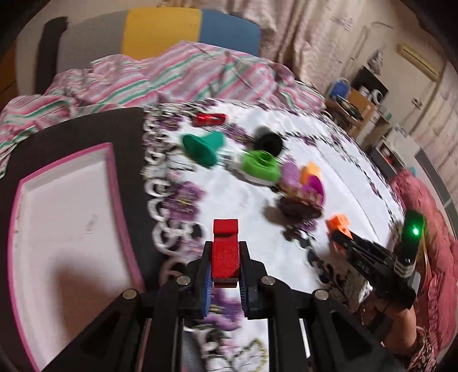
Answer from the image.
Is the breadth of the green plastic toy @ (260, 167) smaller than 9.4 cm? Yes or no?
yes
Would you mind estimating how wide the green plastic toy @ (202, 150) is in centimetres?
5.3
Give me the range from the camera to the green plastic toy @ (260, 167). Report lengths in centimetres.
25.2
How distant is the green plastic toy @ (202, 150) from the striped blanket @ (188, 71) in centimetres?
49.8
